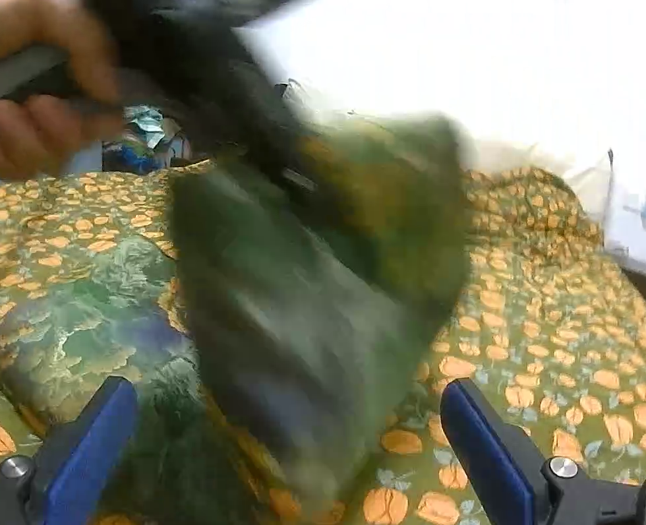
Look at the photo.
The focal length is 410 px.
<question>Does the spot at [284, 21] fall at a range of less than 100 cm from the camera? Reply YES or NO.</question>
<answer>NO</answer>
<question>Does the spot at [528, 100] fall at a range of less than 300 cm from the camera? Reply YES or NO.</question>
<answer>YES</answer>
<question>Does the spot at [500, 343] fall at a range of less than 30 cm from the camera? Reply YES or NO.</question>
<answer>NO</answer>
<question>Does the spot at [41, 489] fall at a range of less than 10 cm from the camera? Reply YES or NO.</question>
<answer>YES</answer>
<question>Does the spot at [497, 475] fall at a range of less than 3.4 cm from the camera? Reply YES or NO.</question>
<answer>NO</answer>
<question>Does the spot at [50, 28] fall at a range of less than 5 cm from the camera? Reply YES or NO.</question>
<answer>NO</answer>
